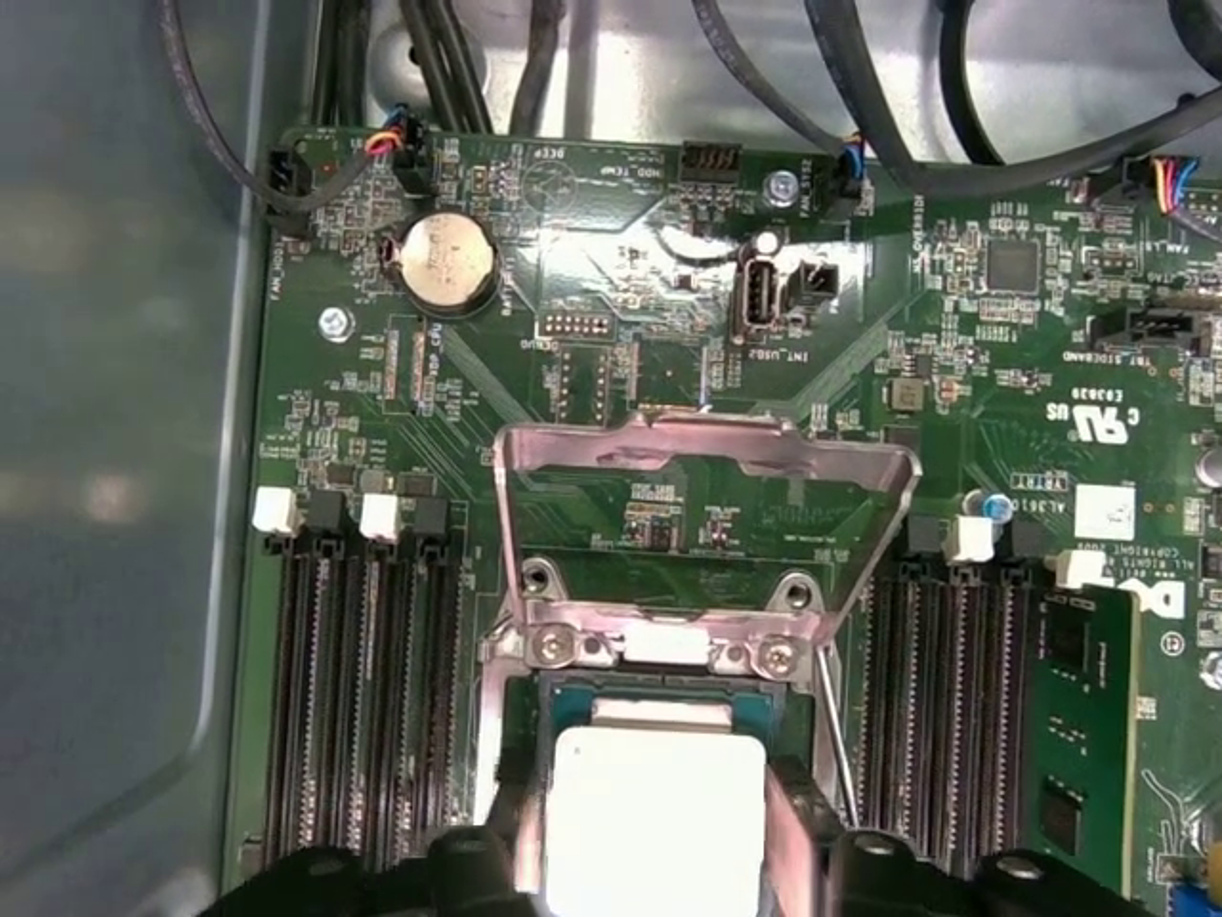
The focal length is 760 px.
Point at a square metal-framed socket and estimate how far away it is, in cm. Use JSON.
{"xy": [659, 648], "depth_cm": 15.2}
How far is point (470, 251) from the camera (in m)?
0.158
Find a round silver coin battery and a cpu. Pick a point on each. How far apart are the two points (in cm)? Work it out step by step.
Round silver coin battery: pixel (443, 264), depth ≈ 15.8 cm
Cpu: pixel (648, 812), depth ≈ 14.6 cm
Gap across the image ≈ 11.7 cm
Depth gap = 15.8 − 14.6 = 1.2 cm
Total distance = √(gap across the image² + depth gap²) = √(11.7² + 1.2²) = 11.8 cm
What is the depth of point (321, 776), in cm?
15.7
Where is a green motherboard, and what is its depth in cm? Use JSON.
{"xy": [573, 342], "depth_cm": 16.4}
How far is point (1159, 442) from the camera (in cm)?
16.4
